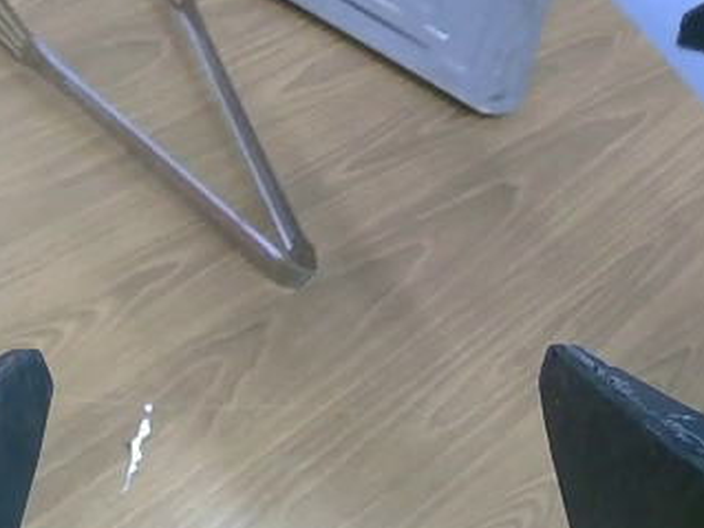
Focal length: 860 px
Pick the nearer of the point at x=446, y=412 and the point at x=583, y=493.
point at x=583, y=493
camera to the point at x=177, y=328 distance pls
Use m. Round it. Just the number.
0.48
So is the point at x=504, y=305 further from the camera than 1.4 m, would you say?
no
